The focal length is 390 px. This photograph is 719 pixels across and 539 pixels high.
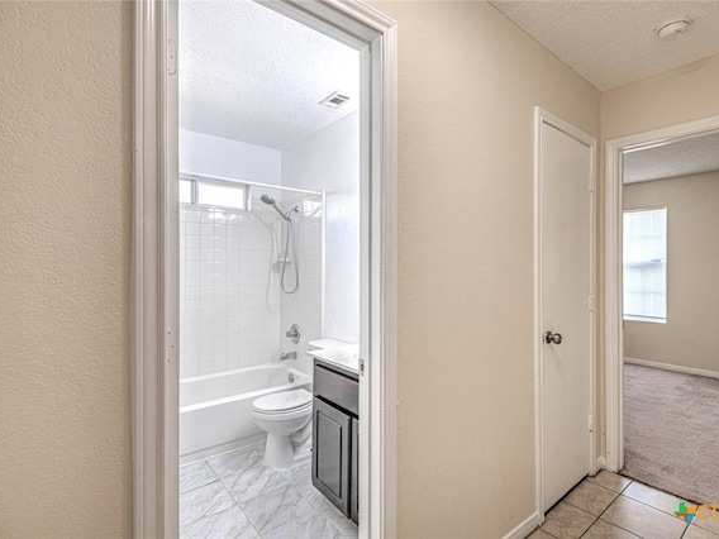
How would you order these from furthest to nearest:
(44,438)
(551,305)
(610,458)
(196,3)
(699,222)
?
(699,222) > (610,458) > (551,305) > (196,3) > (44,438)

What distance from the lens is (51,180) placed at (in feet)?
2.54

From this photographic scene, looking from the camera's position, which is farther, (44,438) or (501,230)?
(501,230)

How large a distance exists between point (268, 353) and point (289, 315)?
413 mm

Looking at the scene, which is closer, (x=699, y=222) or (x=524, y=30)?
(x=524, y=30)

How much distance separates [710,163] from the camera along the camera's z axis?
417 cm

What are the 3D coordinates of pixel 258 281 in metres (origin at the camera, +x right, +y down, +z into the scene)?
(-0.94, 0.11, 3.67)

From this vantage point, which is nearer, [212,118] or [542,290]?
[542,290]

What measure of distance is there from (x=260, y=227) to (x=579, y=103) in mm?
2726

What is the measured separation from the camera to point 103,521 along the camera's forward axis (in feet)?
2.71

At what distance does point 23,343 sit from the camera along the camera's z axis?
0.75m

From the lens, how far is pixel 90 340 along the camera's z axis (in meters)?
0.81

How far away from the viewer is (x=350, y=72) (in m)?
2.33

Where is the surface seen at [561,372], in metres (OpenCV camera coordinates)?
(1.14, 0.58, 2.12)

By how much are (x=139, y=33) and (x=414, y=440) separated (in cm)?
144

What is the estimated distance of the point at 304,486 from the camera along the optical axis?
2427mm

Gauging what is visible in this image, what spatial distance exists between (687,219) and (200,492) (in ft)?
19.7

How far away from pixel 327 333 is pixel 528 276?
1.78 meters

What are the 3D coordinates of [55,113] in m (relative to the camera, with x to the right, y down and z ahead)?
(-0.59, -0.30, 0.78)

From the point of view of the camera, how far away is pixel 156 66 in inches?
34.0

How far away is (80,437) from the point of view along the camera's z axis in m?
0.80

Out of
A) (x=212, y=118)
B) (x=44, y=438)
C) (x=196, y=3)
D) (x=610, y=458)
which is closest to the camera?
(x=44, y=438)

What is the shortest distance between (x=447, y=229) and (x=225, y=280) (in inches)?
98.0
